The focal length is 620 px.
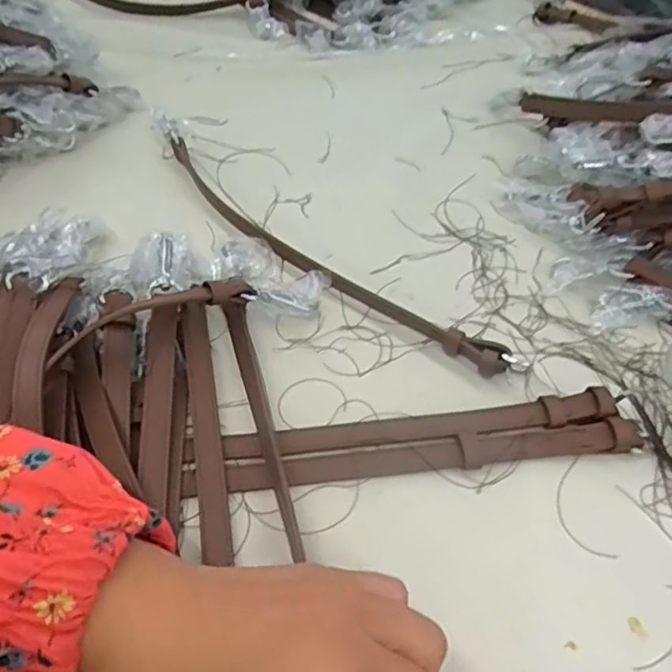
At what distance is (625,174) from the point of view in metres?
0.440

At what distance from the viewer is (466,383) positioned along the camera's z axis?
14.75 inches

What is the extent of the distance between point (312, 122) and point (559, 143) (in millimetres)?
210

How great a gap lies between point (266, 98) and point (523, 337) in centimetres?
34.9

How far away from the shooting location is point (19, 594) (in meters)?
0.216

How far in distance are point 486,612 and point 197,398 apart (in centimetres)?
19.3

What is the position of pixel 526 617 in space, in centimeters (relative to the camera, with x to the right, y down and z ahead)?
(8.9, 13.2, 29.1)

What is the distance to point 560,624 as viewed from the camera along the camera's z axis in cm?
29.0

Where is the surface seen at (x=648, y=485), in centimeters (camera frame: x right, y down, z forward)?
(16.8, 8.1, 33.4)

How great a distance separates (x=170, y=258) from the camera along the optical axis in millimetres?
394

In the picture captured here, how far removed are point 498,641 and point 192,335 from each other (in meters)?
0.237

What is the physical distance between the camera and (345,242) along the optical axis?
0.456 meters

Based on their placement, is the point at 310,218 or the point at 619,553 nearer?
the point at 619,553

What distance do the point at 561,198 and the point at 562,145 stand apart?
1.91 inches

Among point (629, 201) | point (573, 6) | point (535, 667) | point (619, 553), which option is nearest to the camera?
point (535, 667)

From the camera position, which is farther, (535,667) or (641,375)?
(641,375)

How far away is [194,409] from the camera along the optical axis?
0.361m

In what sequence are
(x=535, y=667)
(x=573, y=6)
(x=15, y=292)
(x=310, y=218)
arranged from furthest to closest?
1. (x=573, y=6)
2. (x=310, y=218)
3. (x=15, y=292)
4. (x=535, y=667)

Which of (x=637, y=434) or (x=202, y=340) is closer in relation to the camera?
(x=637, y=434)

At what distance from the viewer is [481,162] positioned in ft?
1.673

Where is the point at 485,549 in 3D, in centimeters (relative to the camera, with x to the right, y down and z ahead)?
(7.5, 10.7, 31.1)

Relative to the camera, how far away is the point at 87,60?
0.567 m

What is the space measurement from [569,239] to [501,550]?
9.23 inches
